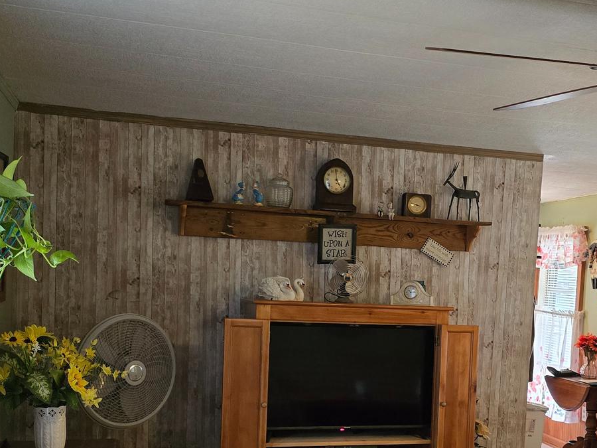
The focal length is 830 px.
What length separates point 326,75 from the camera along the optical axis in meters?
3.46

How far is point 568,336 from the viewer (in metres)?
7.26

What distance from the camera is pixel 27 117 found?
15.0 ft

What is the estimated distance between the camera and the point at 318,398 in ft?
14.2

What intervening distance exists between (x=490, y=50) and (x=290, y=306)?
1767mm

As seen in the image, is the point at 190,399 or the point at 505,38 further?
the point at 190,399

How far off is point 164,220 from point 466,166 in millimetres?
1749

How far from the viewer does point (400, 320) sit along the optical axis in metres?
4.29

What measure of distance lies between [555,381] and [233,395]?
10.3 ft

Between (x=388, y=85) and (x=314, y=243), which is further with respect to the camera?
(x=314, y=243)

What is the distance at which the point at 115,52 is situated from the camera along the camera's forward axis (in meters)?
3.39

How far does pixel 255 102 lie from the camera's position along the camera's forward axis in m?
4.10

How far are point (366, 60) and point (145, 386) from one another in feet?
6.08

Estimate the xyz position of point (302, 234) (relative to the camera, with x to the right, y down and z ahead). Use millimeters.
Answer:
(31, 64, 4692)

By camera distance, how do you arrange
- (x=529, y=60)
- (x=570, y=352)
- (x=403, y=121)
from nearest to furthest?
(x=529, y=60) < (x=403, y=121) < (x=570, y=352)

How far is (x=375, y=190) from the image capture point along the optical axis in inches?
190

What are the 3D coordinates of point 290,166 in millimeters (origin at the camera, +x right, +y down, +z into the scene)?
(-30, -306, 4756)

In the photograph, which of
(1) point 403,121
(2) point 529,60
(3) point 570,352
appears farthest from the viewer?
(3) point 570,352

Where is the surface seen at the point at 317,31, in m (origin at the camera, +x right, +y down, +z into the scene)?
(0.07, -0.62, 2.87)

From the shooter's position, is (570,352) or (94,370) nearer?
(94,370)

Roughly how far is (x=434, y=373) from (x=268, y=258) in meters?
1.12

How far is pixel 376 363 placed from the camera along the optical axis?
438 cm

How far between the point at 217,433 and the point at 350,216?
1.40m
